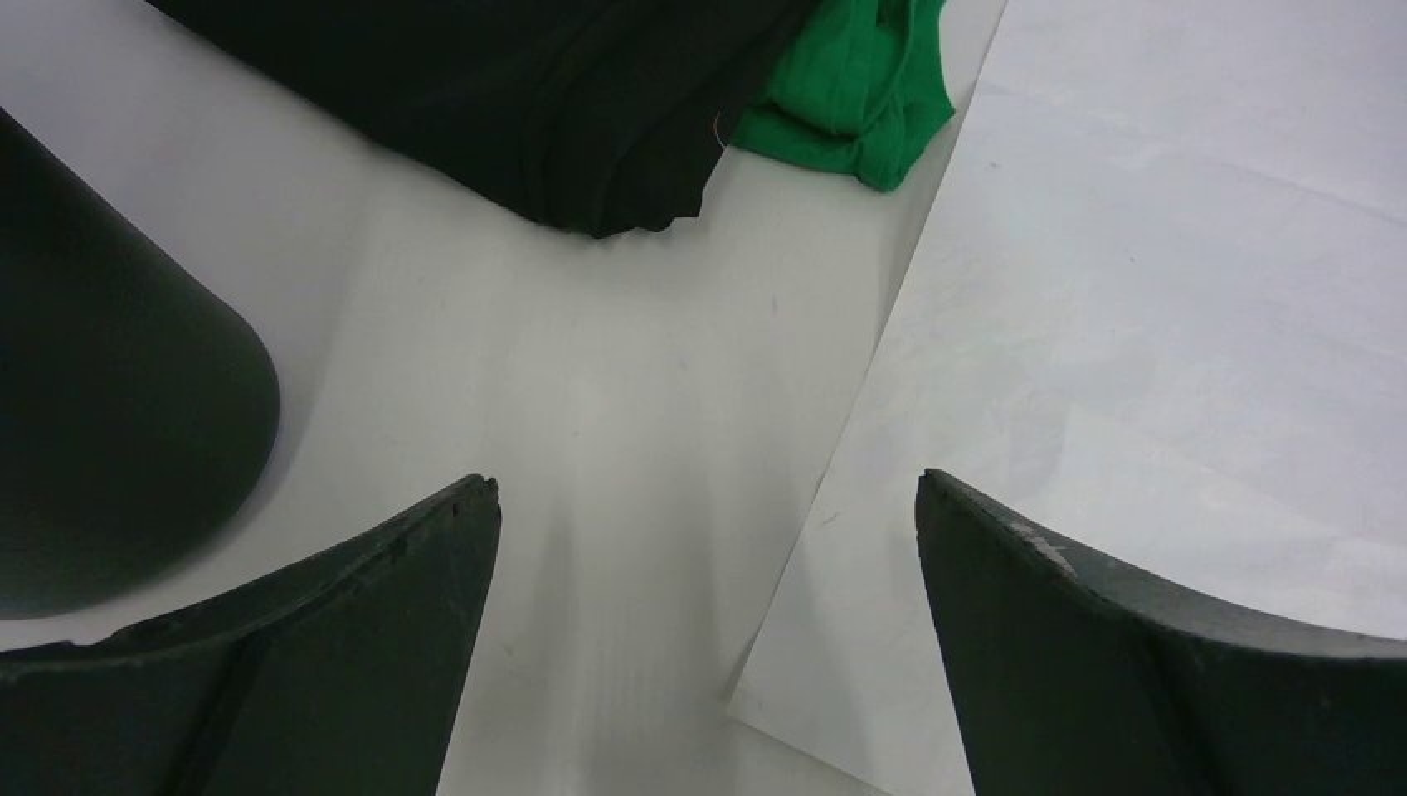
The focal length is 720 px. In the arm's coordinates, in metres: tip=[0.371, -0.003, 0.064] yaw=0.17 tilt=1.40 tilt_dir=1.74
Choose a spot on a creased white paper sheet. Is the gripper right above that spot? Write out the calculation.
Creased white paper sheet: at (1140, 365)
Going straight down, the gripper lands at: (705, 561)
Gap right in the picture ≈ 0.137 m
Gap up in the picture ≈ 0.062 m
Picture right, in the arm's axes = (cos(yaw), sin(yaw)) = (cos(0.17), sin(0.17)) = (0.986, 0.169)
Picture up, in the arm's axes = (-sin(yaw), cos(yaw)) = (-0.169, 0.986)
Move = gap right · picture right + gap up · picture up = 0.137 · (0.986, 0.169) + 0.062 · (-0.169, 0.986) = (0.125, 0.084) m
Goal = tip + move = (0.371, -0.003) + (0.125, 0.084) = (0.496, 0.081) m
Distance to move = √(0.125² + 0.084²) = 0.151 m
Lined up (within 0.02 m)? 0.151 ≥ 0.02, so no
